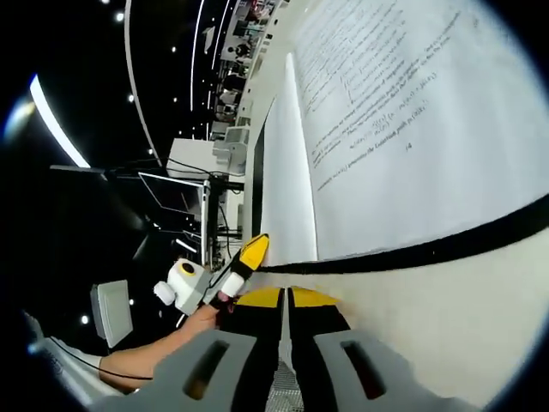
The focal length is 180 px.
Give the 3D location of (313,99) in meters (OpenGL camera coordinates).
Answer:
(0.026, 0.090, -0.128)

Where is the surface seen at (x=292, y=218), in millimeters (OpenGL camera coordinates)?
(10, -8, -158)

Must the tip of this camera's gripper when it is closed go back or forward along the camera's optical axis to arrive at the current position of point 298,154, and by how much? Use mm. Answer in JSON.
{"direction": "forward", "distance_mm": 30}

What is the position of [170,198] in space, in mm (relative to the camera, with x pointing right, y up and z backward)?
(-446, 44, -625)

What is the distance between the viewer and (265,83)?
48.5 cm

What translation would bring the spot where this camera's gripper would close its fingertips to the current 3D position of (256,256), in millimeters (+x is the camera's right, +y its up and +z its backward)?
(-37, 0, -109)

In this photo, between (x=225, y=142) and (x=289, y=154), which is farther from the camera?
(x=225, y=142)

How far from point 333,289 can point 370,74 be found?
0.131m

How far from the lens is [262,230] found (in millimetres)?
283

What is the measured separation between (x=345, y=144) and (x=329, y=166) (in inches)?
0.73

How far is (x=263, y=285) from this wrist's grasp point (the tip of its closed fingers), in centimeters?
16.4

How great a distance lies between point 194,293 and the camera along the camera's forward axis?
0.213m

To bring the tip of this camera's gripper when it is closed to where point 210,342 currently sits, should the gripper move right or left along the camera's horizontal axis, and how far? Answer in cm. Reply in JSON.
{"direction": "left", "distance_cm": 2.9}

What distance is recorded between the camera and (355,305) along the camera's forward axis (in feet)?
0.281

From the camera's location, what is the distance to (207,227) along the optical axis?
50.3 cm

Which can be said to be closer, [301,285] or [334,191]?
[334,191]

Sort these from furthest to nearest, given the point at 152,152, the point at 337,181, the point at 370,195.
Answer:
the point at 152,152, the point at 337,181, the point at 370,195

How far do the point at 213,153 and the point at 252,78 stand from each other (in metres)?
2.014

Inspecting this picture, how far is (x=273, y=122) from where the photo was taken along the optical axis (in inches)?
11.50

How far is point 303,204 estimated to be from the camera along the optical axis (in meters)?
0.138

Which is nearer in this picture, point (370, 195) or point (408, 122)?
point (408, 122)

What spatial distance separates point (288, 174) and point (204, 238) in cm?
39.1

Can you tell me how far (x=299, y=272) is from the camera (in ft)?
0.523

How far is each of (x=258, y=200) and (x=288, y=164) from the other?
7.17 inches

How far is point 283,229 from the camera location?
7.20 inches

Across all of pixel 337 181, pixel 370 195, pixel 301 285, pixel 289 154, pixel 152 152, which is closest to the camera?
pixel 370 195
